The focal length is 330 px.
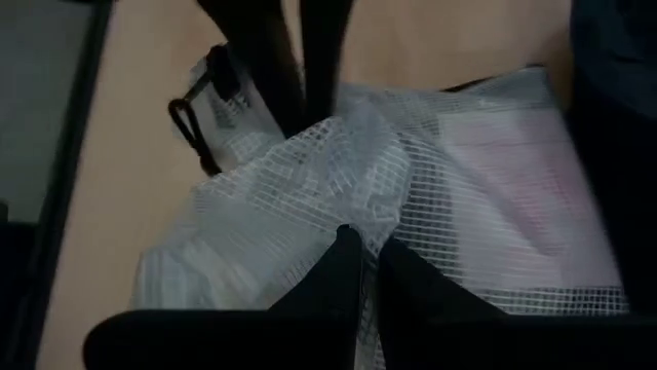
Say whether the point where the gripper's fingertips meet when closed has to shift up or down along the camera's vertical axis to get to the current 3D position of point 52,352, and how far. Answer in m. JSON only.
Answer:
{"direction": "down", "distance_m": 0.080}

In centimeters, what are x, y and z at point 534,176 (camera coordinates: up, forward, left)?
(0.6, 17.5, -10.8)

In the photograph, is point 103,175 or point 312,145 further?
point 103,175

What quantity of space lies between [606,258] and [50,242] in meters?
0.327

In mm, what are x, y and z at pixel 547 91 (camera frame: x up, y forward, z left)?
(57, 197, -130)

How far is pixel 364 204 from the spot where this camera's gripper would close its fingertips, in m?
0.014

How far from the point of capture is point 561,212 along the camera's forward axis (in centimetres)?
16.6

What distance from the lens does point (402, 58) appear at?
0.252 metres

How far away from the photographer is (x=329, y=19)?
0.343 feet

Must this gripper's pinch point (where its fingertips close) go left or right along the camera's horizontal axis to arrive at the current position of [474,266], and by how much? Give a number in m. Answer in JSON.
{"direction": "right", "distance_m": 0.053}

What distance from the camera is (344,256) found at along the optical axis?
0.269 ft

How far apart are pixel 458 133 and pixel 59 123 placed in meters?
0.293

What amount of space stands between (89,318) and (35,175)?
0.120 meters

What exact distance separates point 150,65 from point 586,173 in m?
0.314

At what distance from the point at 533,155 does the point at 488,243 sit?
0.220ft

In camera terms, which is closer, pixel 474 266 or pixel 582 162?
pixel 474 266

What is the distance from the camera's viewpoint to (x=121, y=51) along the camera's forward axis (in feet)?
0.907

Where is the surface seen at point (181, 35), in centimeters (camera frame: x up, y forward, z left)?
(12.7, 27.8, 12.6)

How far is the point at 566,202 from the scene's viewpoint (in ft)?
0.554

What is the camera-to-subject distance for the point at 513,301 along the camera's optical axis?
0.143 metres

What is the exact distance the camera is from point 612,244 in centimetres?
16.3

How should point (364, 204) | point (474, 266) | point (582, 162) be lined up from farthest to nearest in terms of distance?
point (582, 162)
point (474, 266)
point (364, 204)

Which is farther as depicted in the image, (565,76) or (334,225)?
(565,76)

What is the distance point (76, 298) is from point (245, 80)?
0.620 feet

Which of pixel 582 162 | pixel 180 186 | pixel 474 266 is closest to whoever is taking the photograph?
pixel 474 266

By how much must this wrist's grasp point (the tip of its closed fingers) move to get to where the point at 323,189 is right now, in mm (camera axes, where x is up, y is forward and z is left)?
(18, 0, 13)

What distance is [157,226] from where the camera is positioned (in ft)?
0.718
